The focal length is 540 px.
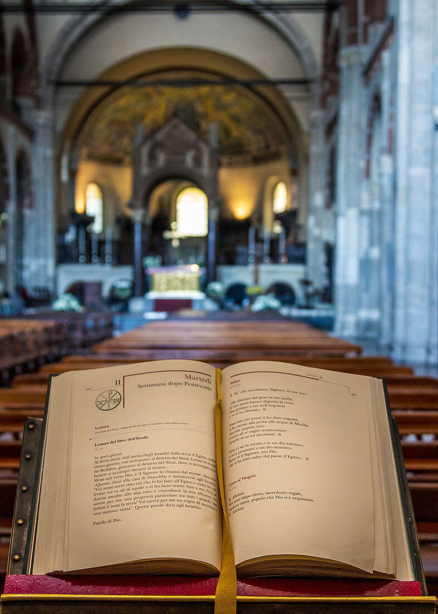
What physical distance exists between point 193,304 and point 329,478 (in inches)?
638

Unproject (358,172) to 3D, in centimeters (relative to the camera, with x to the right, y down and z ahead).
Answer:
(329, -319, 1286)

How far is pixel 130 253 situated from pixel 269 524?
26.6 m

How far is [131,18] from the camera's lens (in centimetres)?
2091

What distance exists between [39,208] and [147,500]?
20464 millimetres

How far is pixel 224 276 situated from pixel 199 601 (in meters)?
20.6

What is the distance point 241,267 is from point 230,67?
8.44 metres

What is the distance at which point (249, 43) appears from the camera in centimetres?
2114

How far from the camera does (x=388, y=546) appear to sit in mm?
1110

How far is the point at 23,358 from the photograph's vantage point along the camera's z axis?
6.45 m

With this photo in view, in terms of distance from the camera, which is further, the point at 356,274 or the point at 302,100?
the point at 302,100

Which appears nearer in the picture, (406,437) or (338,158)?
(406,437)

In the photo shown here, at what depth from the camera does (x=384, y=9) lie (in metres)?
11.4

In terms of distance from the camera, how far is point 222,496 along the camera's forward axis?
3.66 feet

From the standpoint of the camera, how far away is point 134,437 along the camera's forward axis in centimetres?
119

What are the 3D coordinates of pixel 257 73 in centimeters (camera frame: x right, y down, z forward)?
(157, -942, 2198)

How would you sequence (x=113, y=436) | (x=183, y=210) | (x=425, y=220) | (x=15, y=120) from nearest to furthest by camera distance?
(x=113, y=436)
(x=425, y=220)
(x=15, y=120)
(x=183, y=210)

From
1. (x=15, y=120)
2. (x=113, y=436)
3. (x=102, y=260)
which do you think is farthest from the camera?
(x=102, y=260)

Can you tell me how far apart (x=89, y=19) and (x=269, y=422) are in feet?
71.6

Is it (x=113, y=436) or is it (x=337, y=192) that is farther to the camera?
(x=337, y=192)

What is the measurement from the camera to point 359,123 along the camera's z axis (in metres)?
12.6

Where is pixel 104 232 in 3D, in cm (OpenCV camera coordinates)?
(-579, -376, 2747)

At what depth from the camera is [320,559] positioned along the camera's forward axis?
3.47 feet
